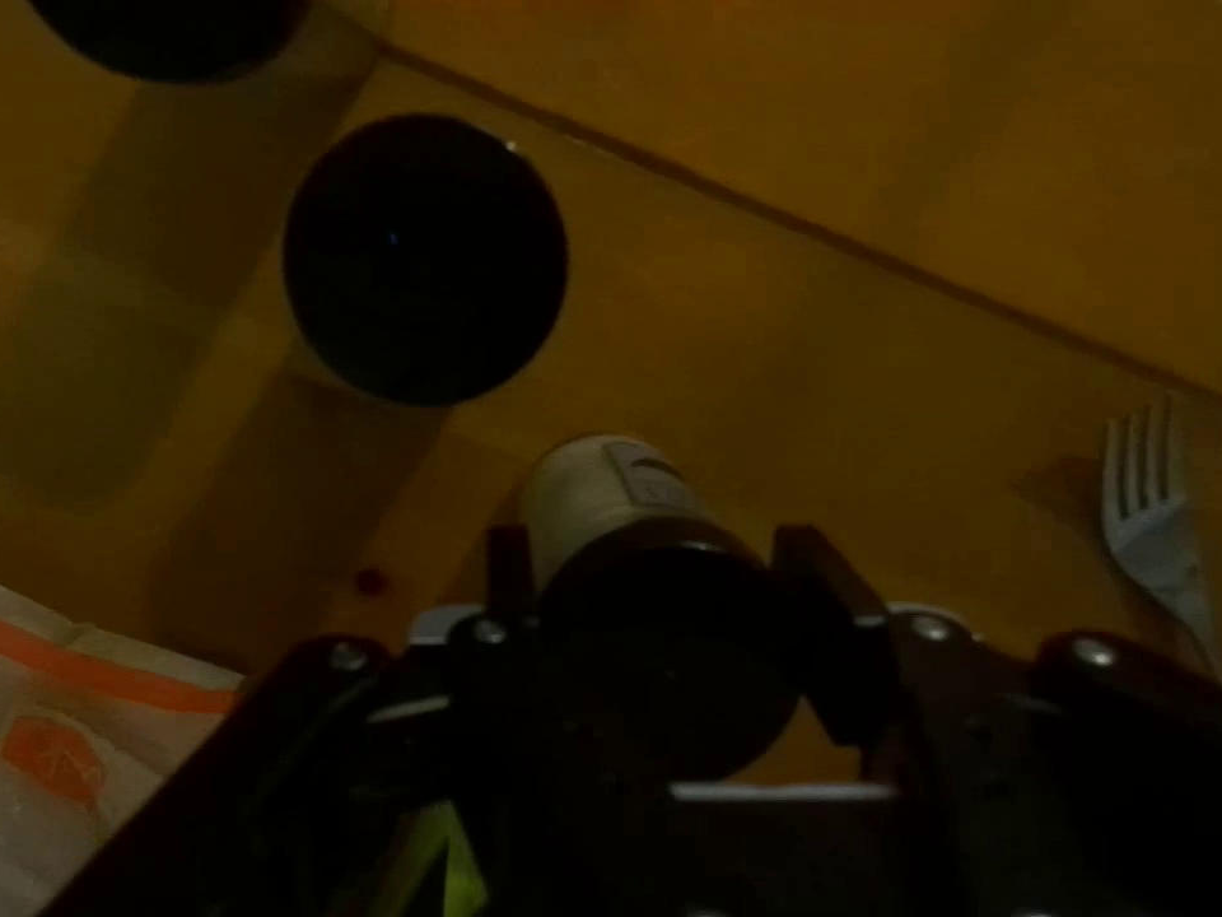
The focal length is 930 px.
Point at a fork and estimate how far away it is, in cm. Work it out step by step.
Position in the image: (1151, 543)
Edge pixels: (1115, 558), (1196, 542)
Size in pixels = √((1196 − 1115)² + (558 − 542)²) = 83 px
Real size ≈ 2.1 cm
Distance from the camera = focal length × real size ÷ size in pixels = 930 × 2.1 ÷ 83 = 23.5 cm
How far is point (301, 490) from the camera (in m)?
0.246
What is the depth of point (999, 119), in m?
0.222
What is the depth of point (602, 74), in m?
0.220
